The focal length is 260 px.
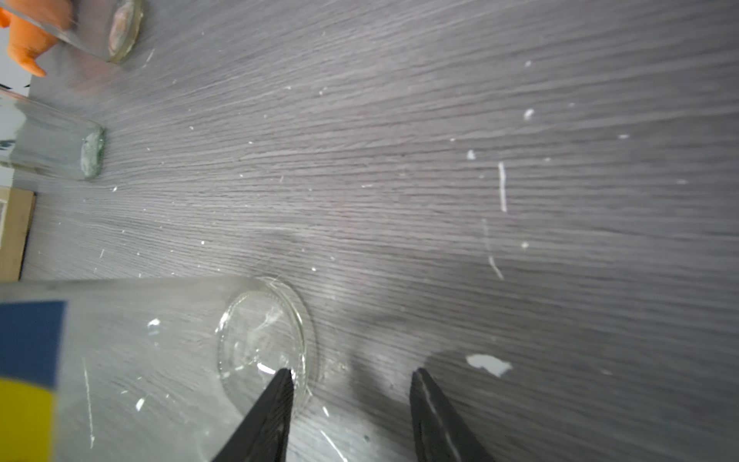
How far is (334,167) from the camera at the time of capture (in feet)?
0.413

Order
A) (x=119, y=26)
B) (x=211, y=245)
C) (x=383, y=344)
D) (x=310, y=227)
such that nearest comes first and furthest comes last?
(x=383, y=344) → (x=310, y=227) → (x=211, y=245) → (x=119, y=26)

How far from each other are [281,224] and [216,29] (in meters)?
0.153

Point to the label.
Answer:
(27, 339)

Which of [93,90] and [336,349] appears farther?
[93,90]

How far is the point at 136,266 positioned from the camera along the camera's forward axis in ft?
0.658

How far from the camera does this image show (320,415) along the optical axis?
0.116 m

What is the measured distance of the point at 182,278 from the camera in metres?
0.172

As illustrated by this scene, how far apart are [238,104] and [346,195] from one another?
10.2cm

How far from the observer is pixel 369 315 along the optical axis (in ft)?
0.362

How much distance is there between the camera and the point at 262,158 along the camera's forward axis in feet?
0.490

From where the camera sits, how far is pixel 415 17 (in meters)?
0.115

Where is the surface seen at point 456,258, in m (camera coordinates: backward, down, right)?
(-0.097, 0.009, 0.038)

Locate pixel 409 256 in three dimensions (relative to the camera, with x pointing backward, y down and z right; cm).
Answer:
(-10.5, 0.9, 2.2)

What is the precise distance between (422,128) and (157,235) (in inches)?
7.79

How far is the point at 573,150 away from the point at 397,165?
0.060 meters

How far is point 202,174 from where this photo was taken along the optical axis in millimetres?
174

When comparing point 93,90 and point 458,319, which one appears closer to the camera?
point 458,319
